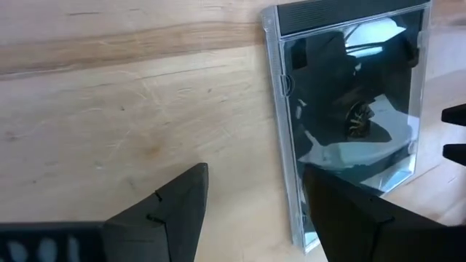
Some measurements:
remaining TCP advance to the case seen at (349, 109)	47 mm
the case seen at (349, 109) lateral position vs fingertips	right by 62 mm
Own-frame vertical end effector shift toward the case seen at (349, 109)	up
